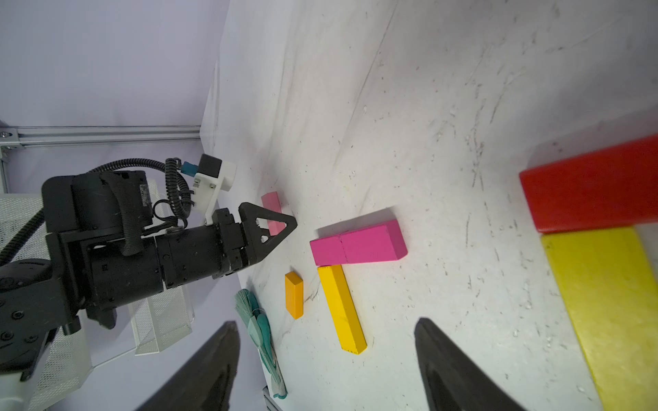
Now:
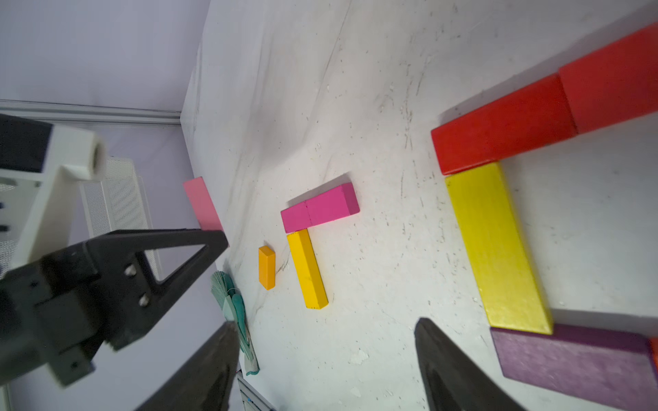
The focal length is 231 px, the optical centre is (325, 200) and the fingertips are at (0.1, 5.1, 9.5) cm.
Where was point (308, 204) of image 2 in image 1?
[343, 239]
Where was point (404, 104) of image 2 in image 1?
[472, 134]
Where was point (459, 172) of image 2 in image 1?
[567, 232]
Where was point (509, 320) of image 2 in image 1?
out of view
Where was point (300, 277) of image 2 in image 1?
[333, 315]
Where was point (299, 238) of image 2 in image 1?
[331, 272]
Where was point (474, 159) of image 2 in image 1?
[595, 218]
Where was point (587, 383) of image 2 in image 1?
out of view
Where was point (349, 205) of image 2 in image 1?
[395, 248]
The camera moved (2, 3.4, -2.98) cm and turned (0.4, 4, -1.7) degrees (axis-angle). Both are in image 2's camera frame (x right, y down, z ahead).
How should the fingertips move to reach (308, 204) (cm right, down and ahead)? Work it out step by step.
Same point in image 1: (343, 239)
Lens distortion: small, but non-square pixels can throw off triangulation
Depth ≈ 26.1 cm
Right of the camera = (x - centre x) · depth / focal length = (308 - 325) · 26.1 / 231 = -1.9 cm
Down from the camera = (y - centre y) · depth / focal length = (204 - 200) · 26.1 / 231 = 0.5 cm
Offset = (right, down, depth) - fingertips = (-1.9, 0.5, 26.1) - (0.1, 5.1, 9.5) = (-2.0, -4.6, 16.6) cm
Would the fingertips close on that exact spot? no
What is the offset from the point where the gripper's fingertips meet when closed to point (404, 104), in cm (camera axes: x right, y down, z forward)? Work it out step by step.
Same point in image 1: (472, 134)
Lens distortion: small
Corrected for the turn = (472, 134) rotated by (-0.4, -4, 1.7) degrees = (452, 142)
Shift in x = 452 - 404 = 48 px
Pixels from centre = 452 - 325 = 127 px
Depth = (focal length · move right - pixels from centre · move ahead) / shift = (231 · 2 - 127 · (-2.98)) / 48 = (462 - (-378.46)) / 48 = 840.46 / 48 = 17.5 cm
Right of the camera ≈ 6.0 cm
Down from the camera ≈ -6.8 cm
Offset = (right, down, depth) - fingertips = (6.0, -6.8, 17.5) - (0.1, 5.1, 9.5) = (5.9, -11.9, 8.0) cm
Would the fingertips close on that exact spot? no
